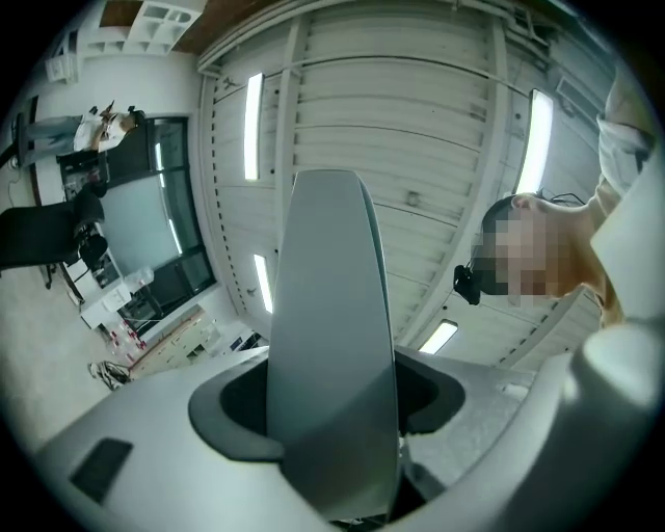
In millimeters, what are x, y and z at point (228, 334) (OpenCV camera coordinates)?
(-3410, 2199, 4310)

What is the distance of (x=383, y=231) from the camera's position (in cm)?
191.3

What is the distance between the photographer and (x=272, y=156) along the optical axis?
6.612 ft

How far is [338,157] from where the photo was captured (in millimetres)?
1706

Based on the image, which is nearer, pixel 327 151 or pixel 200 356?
pixel 327 151

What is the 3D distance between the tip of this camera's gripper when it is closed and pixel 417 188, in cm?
193.4

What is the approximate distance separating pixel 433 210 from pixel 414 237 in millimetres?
396

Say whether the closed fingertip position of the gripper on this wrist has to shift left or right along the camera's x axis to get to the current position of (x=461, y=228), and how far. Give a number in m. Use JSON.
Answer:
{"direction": "right", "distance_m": 1.423}

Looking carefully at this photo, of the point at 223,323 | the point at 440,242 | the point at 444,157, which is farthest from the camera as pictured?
the point at 223,323

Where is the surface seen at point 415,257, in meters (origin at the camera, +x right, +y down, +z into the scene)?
(1.053, -0.119, 1.889)

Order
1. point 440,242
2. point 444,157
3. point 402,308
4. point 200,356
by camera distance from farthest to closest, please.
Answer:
1. point 200,356
2. point 402,308
3. point 440,242
4. point 444,157

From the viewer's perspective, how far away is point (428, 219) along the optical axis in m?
1.63

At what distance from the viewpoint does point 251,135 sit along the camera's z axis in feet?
5.06

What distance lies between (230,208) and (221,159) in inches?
41.09

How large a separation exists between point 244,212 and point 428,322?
3.85m

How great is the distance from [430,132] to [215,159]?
3838 millimetres

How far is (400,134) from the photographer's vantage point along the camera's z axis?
132.7cm

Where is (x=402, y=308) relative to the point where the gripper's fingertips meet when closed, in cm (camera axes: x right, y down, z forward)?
(107.1, 59.8, 218.1)

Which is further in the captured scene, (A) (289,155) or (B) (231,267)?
(B) (231,267)

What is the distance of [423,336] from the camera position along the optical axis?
236.0cm

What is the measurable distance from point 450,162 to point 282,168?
202.2 centimetres

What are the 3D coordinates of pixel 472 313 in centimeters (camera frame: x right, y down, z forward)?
(206.6, 69.9, 183.7)

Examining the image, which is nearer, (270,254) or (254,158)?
(254,158)

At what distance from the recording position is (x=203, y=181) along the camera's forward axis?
2682 mm

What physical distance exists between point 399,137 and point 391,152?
189mm

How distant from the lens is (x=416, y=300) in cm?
214.1

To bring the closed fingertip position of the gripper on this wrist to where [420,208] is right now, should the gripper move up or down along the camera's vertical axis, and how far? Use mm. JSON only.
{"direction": "up", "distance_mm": 722}
